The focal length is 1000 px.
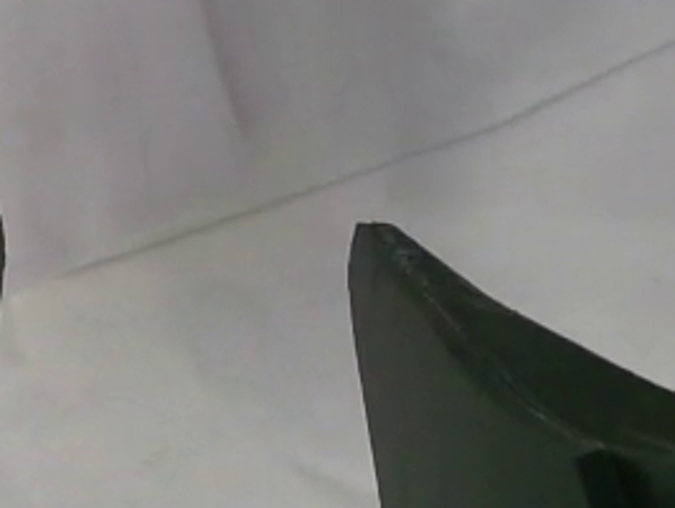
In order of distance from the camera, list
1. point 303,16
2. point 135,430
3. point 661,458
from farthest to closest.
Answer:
1. point 135,430
2. point 303,16
3. point 661,458

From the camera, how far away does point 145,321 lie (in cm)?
18.7

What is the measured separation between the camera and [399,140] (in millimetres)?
166

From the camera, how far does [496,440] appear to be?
3.37 inches

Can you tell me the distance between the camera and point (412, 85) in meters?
0.162

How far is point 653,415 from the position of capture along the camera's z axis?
8.2cm

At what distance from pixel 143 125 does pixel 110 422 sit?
2.46 inches

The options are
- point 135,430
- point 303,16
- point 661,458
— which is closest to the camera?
point 661,458

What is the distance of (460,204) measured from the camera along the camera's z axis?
169mm

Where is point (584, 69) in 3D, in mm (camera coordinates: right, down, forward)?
(38, -29, 158)

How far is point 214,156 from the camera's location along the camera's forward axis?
0.563 ft

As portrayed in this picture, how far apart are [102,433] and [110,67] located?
0.075 metres

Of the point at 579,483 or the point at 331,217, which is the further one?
the point at 331,217

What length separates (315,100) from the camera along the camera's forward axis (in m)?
0.165

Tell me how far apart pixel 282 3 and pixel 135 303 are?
0.064 m

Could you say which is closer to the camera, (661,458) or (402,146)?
(661,458)

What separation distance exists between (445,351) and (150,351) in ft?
0.333

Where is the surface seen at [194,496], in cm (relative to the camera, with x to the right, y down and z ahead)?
(-2.9, 4.7, 20.2)

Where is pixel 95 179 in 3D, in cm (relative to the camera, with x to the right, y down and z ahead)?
(-4.4, -1.3, 17.6)

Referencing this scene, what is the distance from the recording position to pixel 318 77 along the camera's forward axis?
0.164m

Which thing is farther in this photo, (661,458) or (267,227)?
(267,227)

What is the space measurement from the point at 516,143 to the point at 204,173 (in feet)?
0.173
